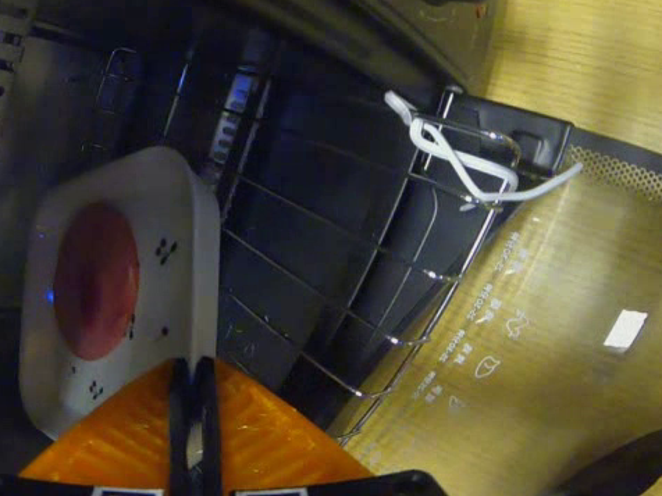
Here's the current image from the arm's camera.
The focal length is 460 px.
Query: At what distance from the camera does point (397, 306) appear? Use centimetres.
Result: It's 16.7 centimetres away.
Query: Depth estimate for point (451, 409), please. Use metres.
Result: 0.191 metres from the camera.
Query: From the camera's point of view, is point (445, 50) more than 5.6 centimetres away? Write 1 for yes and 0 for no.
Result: 1
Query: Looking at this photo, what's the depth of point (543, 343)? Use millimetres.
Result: Close to 169 millimetres.
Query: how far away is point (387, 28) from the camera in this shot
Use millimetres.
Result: It's about 103 millimetres away.
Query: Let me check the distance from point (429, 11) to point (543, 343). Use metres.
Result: The distance is about 0.144 metres.
